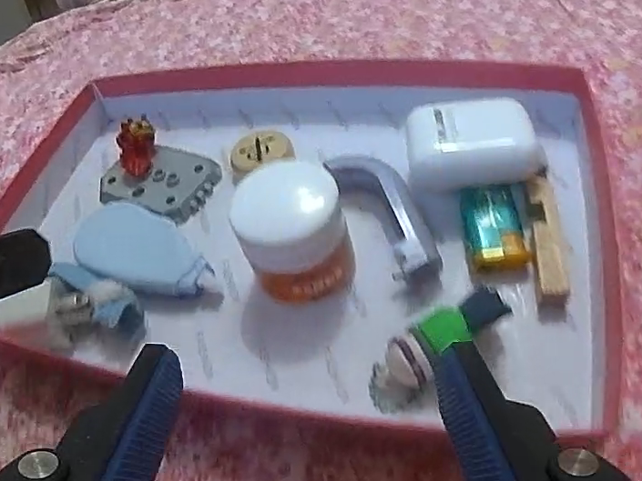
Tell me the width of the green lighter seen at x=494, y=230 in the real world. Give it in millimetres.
24 mm.

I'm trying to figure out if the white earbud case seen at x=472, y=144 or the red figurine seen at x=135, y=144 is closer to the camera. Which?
The white earbud case.

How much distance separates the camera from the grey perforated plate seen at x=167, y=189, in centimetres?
27.2 cm.

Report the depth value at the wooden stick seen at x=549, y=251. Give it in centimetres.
19.9 cm.

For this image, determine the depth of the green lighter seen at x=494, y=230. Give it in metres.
0.210 m.

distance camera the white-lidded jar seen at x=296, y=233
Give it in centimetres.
18.9 cm.

